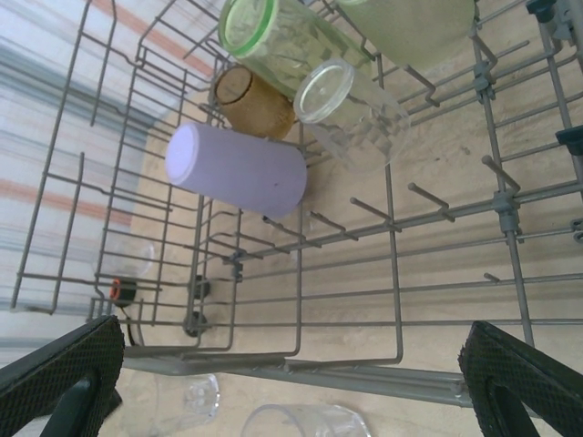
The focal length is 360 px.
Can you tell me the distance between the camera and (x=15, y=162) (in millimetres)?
749

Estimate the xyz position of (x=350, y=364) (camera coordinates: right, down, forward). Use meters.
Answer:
(0.038, 0.093, 0.225)

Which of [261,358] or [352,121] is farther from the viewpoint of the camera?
[352,121]

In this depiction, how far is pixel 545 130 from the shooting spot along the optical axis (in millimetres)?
273

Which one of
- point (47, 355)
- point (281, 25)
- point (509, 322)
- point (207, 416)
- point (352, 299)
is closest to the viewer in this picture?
point (47, 355)

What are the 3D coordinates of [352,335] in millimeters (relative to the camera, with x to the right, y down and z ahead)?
(61, 116, 347)

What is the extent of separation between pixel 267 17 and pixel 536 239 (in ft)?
0.847

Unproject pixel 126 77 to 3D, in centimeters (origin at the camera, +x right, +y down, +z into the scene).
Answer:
(-36.6, -31.0, 79.8)

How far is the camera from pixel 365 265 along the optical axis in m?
0.357

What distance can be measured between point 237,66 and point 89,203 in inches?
24.58

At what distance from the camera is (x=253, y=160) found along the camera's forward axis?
348 millimetres

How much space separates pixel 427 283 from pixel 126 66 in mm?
759

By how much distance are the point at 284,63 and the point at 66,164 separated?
724 mm

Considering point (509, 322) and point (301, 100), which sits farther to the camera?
point (301, 100)

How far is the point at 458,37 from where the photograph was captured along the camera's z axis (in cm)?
29.4

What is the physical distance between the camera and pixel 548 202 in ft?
0.853

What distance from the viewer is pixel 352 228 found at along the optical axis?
1.248 feet

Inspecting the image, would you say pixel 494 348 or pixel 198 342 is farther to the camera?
pixel 198 342

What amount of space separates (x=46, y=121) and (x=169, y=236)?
43.0 centimetres

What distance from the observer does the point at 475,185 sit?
0.986 ft

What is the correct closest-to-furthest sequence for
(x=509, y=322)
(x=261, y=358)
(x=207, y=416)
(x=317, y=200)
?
(x=261, y=358) < (x=509, y=322) < (x=317, y=200) < (x=207, y=416)

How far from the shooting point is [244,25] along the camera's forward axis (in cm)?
28.5

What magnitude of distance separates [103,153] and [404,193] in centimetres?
79.1
